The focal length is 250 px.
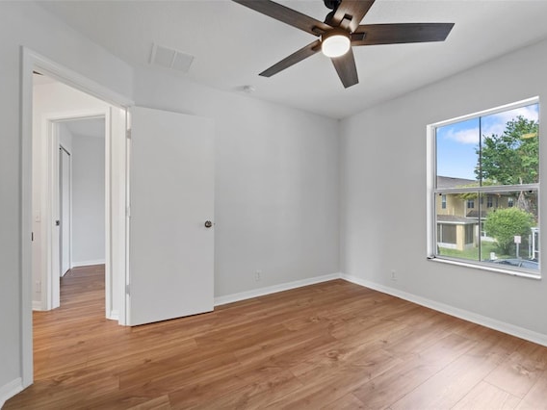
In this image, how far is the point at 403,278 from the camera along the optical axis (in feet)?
10.7

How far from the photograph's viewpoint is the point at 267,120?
3.55 m

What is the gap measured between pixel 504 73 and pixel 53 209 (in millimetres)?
5045

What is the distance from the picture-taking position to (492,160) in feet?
8.44

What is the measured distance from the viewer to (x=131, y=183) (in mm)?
2590

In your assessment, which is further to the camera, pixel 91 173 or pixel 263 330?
pixel 91 173

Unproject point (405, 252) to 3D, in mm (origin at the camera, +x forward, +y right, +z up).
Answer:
(3251, 1728, -621)

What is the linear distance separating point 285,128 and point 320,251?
77.8 inches

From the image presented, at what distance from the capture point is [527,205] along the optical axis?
2.32 m

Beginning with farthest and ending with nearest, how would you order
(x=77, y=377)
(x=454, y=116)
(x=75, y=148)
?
1. (x=75, y=148)
2. (x=454, y=116)
3. (x=77, y=377)

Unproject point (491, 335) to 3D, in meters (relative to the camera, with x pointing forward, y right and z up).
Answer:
(2.31, 2.04, -1.22)

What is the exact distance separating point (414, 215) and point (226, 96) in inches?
110

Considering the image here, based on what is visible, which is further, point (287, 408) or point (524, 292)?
point (524, 292)

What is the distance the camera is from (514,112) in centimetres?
240

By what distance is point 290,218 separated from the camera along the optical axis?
3774 mm

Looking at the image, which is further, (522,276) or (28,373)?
(522,276)

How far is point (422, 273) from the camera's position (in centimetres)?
306

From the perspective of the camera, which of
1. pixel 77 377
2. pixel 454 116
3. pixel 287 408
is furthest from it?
pixel 454 116

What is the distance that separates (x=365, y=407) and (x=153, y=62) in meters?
3.34

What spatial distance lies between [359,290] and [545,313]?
1.88 m

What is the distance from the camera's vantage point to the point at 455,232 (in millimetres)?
2894

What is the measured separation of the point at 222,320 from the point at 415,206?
266 cm

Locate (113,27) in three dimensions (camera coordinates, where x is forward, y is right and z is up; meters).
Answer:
(2.10, -1.29, 1.43)
